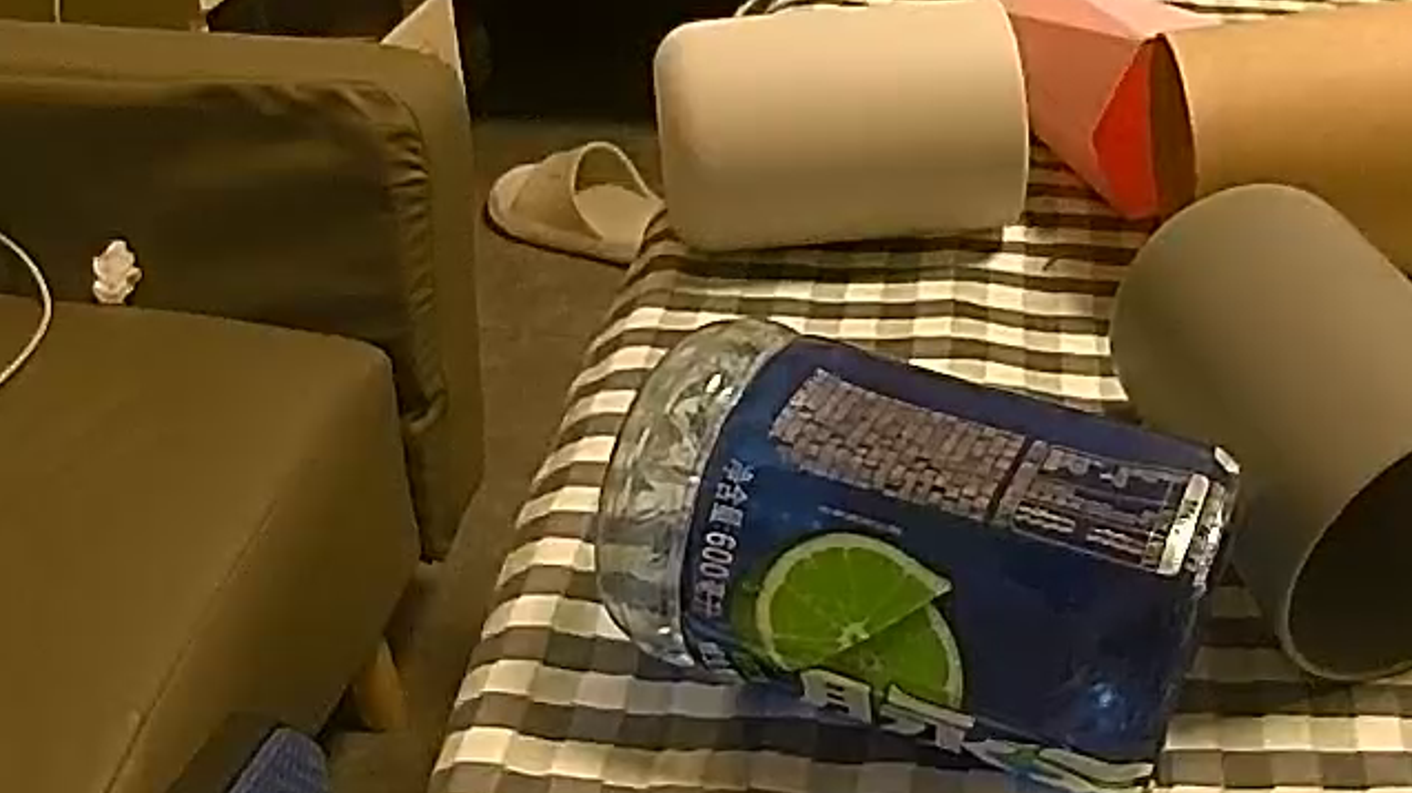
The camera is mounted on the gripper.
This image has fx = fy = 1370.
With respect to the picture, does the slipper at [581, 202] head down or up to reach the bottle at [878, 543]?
down

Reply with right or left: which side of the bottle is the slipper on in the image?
left

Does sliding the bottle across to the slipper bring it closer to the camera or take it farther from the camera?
farther

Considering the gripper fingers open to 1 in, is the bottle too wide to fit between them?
yes

